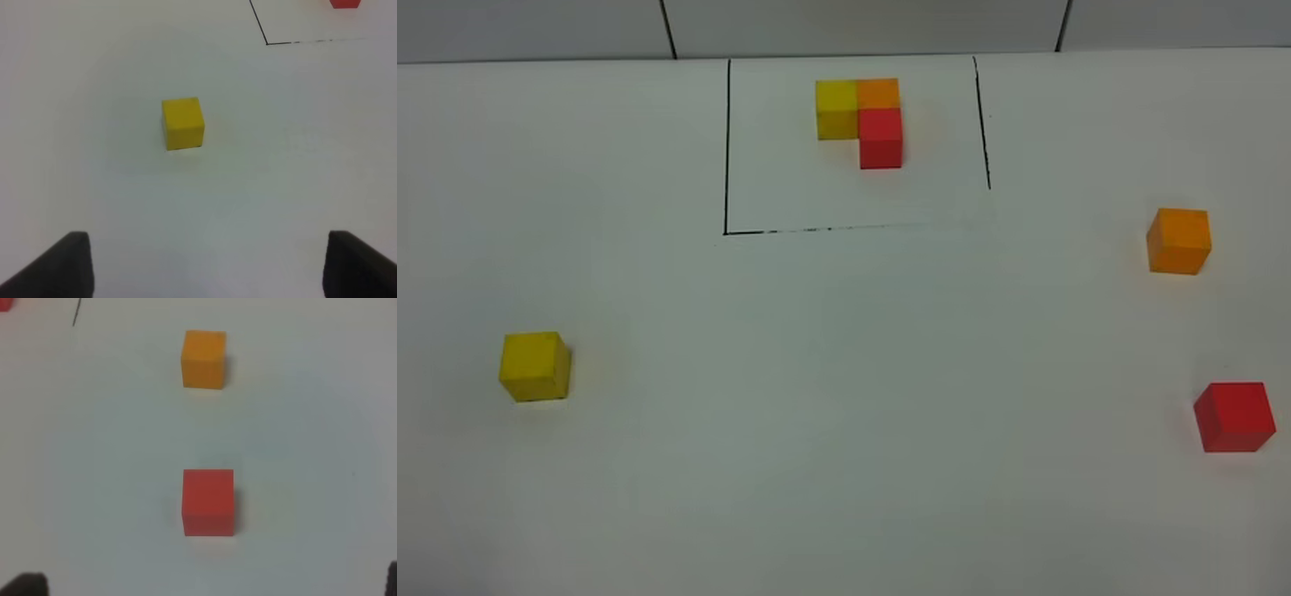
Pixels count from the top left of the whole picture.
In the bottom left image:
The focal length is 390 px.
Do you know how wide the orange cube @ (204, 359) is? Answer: 4.9 centimetres
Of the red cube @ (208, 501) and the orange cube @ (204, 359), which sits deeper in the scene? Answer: the orange cube
